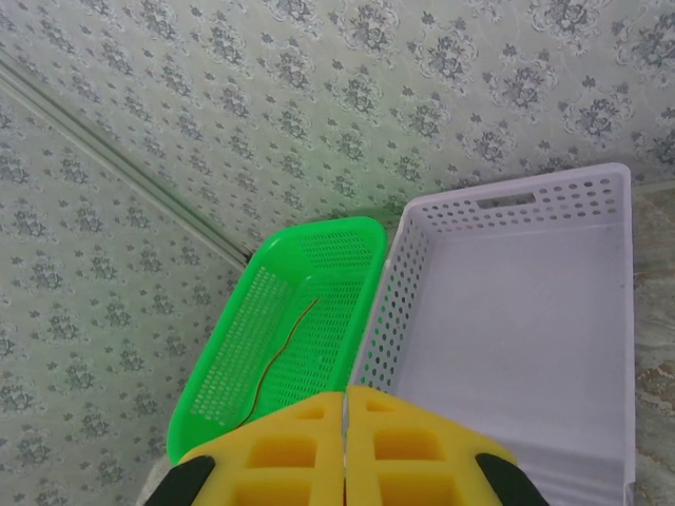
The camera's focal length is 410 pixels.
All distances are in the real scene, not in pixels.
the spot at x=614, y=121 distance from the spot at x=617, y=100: 1 inch
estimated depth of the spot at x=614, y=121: 17 inches
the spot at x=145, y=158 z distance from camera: 30 inches
